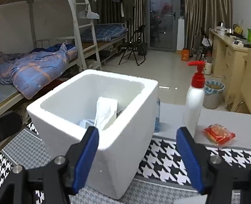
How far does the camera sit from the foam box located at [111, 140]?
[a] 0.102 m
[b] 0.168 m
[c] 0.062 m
b
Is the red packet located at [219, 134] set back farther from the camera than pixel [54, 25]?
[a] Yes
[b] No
b
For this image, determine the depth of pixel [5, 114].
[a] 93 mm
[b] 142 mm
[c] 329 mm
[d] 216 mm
a
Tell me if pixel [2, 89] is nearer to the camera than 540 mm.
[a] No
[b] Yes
a
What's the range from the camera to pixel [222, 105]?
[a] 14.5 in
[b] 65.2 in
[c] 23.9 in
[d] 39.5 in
b
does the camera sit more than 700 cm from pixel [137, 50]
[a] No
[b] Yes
a
